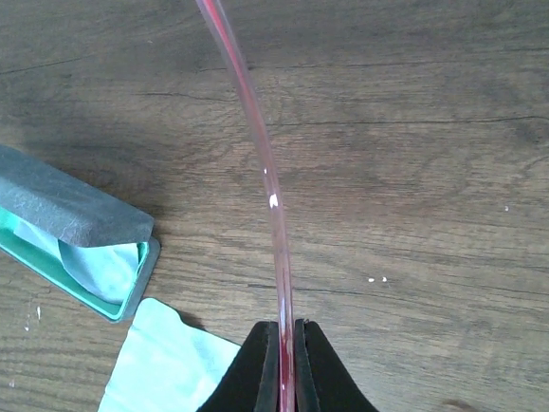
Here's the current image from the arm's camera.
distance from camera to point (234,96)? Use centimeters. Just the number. 27.4
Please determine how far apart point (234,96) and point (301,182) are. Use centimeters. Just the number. 8.3
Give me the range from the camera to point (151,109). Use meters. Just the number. 0.294
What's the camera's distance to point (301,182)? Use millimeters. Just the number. 252
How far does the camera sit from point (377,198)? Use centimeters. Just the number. 23.5
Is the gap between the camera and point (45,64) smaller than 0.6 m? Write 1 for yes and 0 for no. 1
